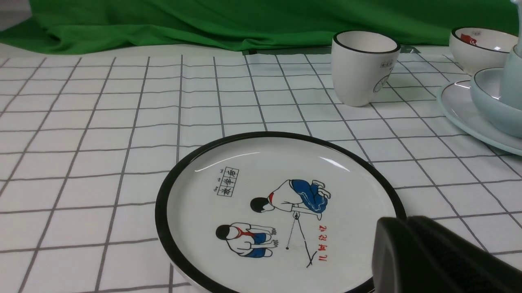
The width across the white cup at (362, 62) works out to three inches.
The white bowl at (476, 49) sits twenty-one inches from the camera.
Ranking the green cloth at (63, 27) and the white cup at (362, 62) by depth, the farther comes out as the green cloth.
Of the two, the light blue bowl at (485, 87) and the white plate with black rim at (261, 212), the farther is the light blue bowl.
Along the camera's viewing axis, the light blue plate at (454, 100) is nineteen inches out.
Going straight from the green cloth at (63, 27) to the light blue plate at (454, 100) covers twenty-two inches.
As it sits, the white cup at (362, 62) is three inches tall.
